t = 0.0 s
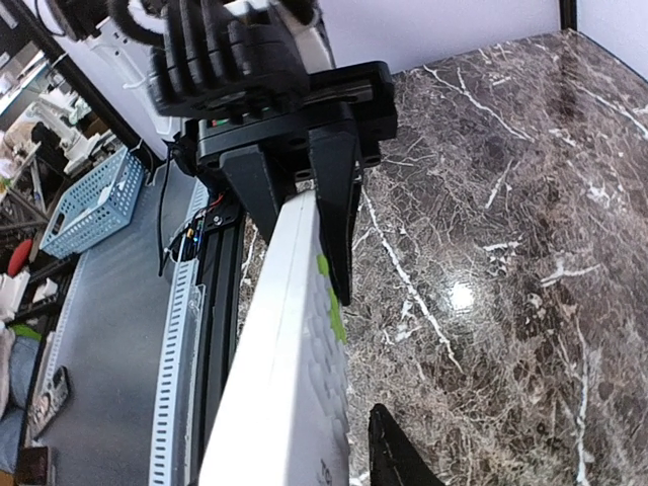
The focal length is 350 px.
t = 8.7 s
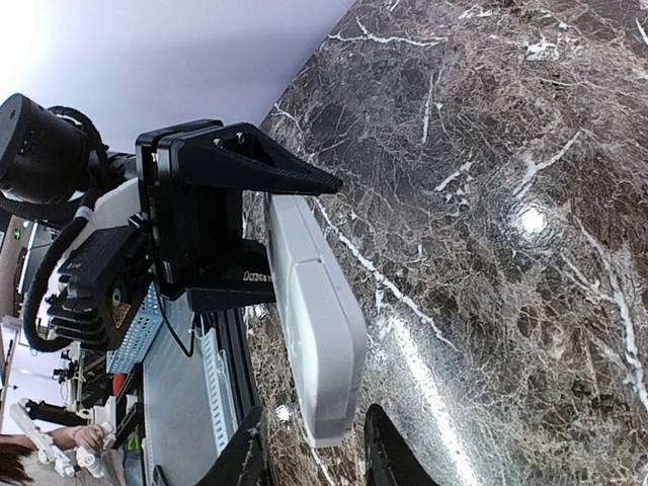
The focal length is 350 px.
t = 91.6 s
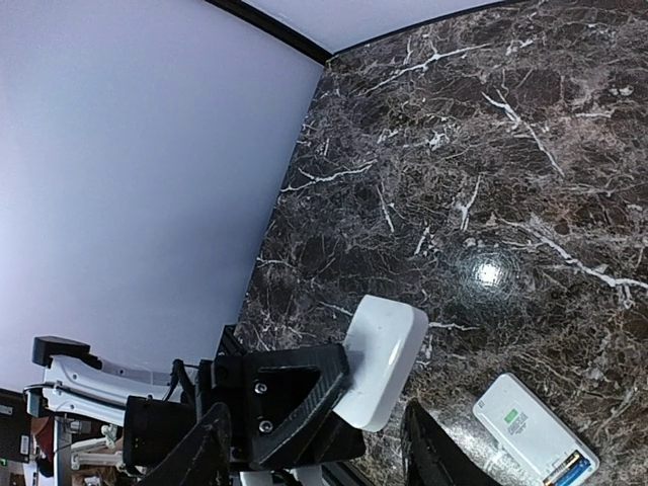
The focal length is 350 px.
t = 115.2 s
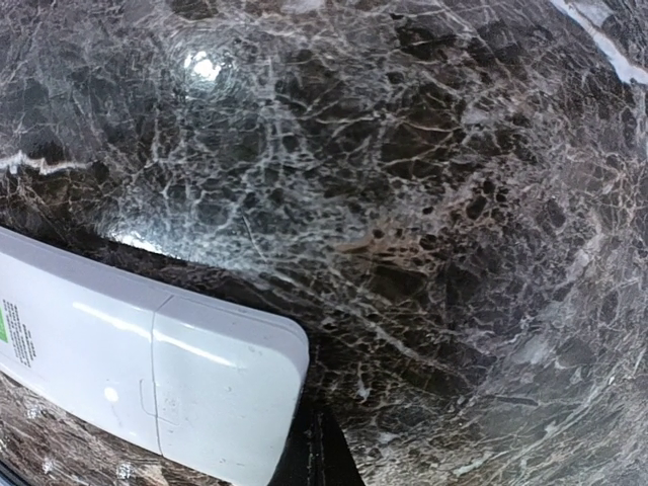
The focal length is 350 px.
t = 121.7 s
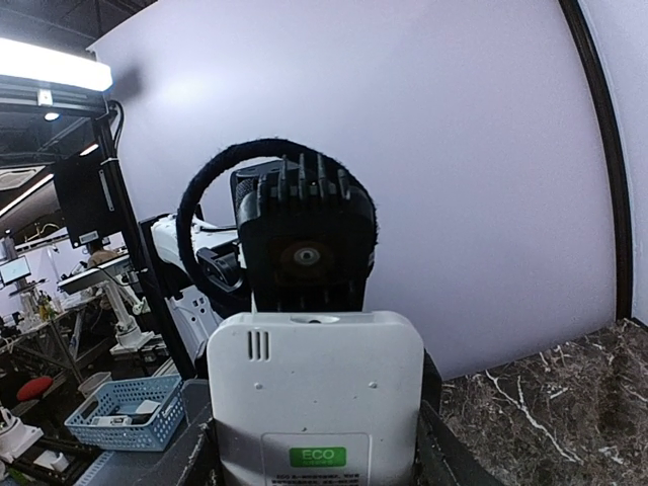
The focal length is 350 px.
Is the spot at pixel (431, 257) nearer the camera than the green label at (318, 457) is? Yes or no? no
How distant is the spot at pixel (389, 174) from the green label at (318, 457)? ~55.5 centimetres
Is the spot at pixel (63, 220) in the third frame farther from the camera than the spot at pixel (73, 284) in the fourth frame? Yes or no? yes
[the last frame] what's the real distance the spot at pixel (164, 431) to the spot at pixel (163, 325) ~24.1 centimetres
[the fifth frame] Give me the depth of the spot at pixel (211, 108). ~60.9 centimetres
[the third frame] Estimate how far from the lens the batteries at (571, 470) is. ~19.9 centimetres
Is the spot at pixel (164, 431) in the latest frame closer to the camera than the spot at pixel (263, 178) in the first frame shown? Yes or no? no
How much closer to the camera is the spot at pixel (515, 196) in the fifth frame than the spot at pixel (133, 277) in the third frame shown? 10.2 centimetres
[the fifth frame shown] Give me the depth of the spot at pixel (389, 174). ~59.2 centimetres
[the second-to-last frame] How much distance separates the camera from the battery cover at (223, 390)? ~7.5 centimetres
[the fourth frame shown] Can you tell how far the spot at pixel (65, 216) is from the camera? ~8.6 centimetres
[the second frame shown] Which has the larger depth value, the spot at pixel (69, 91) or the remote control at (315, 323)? the spot at pixel (69, 91)
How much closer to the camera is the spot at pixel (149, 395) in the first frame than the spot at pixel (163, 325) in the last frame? 32.6 centimetres
